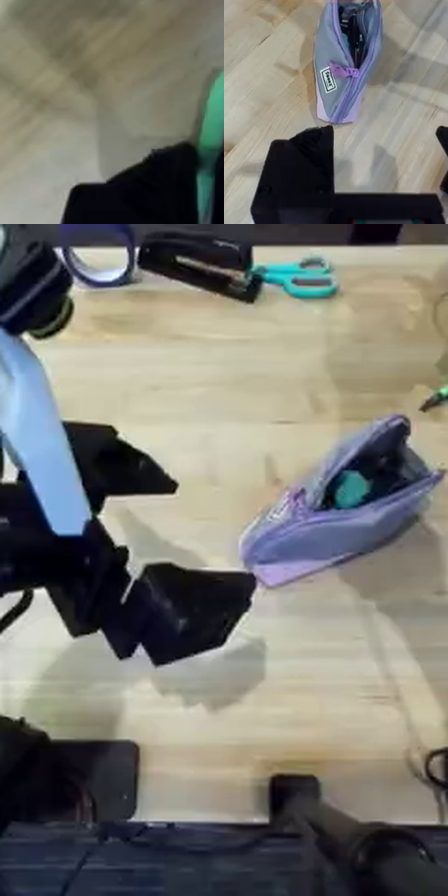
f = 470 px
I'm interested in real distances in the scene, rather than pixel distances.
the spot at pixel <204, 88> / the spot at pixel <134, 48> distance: 3 cm
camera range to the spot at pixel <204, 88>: 20 cm
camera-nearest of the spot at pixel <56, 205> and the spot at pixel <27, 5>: The spot at pixel <27, 5>
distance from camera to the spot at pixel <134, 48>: 20 cm
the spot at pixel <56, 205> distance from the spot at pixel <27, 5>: 9 cm
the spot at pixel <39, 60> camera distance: 20 cm
